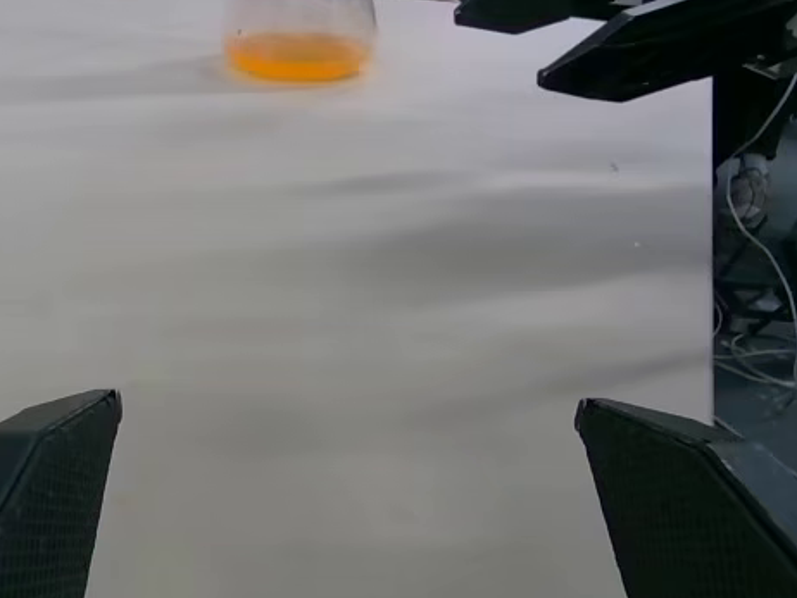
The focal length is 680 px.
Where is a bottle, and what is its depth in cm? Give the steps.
Pixel: (301, 21)
Edges: (228, 20), (375, 20)
Size in the image = 375 - 228 = 147 px
Real size ≈ 9.4 cm
Distance = focal length · real size / size in the image = 680 · 9.4 / 147 = 43.5 cm
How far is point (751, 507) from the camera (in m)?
0.065
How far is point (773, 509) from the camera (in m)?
0.064
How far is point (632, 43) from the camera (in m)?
0.221
